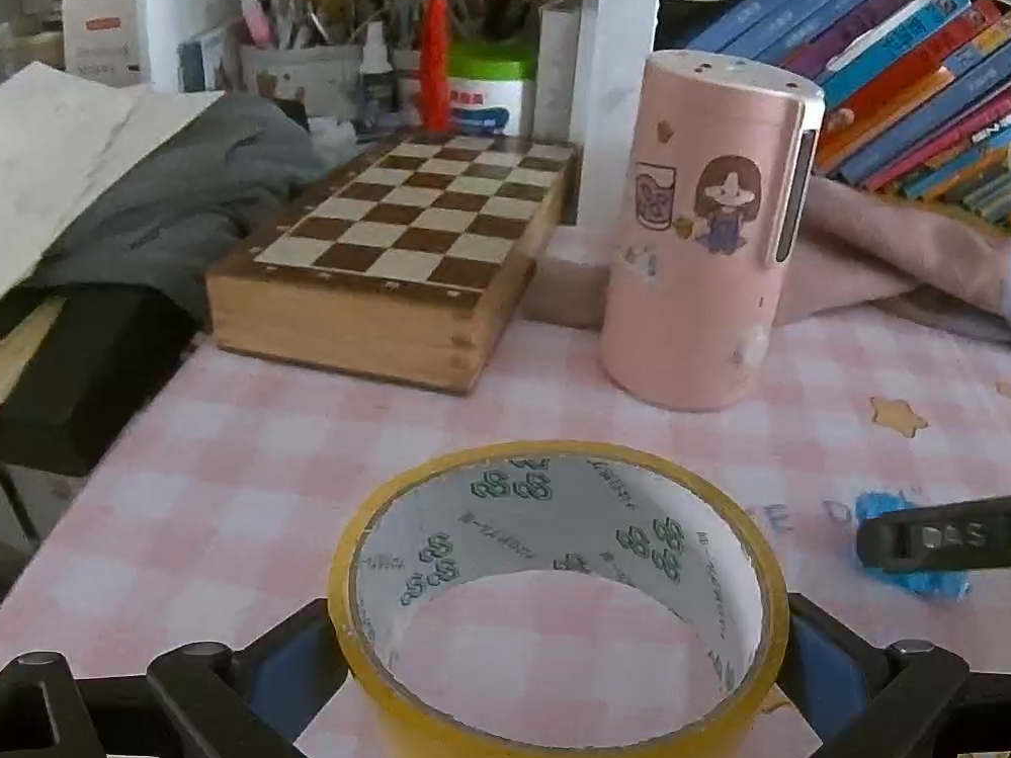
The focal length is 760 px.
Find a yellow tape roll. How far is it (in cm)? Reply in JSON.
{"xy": [635, 518], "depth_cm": 16.0}
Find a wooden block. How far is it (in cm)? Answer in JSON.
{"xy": [398, 271], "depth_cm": 35.8}
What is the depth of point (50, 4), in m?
0.693
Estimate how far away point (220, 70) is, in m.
0.618
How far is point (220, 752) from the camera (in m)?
0.069
